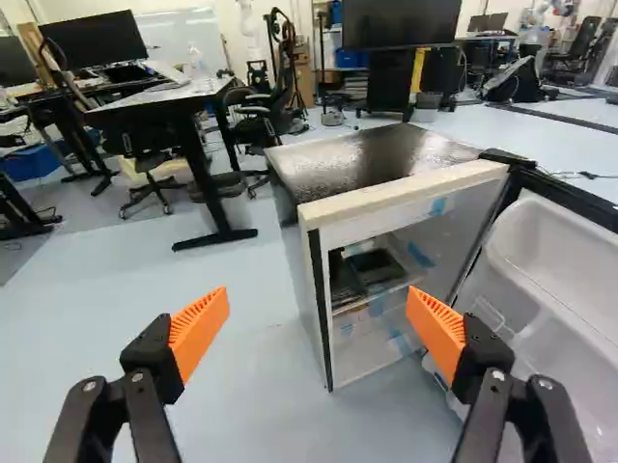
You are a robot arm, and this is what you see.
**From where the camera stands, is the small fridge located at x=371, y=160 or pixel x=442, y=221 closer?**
The small fridge located at x=371, y=160, I think.

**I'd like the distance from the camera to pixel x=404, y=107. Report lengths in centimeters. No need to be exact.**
I'd estimate 367cm.

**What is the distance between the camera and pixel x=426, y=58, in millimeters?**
It's about 3514mm away.

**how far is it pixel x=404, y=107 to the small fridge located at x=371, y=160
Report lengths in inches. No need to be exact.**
They're about 154in apart.

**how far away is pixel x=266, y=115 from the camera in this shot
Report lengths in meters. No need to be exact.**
Estimated at 1.53m.

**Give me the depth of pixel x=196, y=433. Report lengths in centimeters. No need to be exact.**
78cm, roughly.

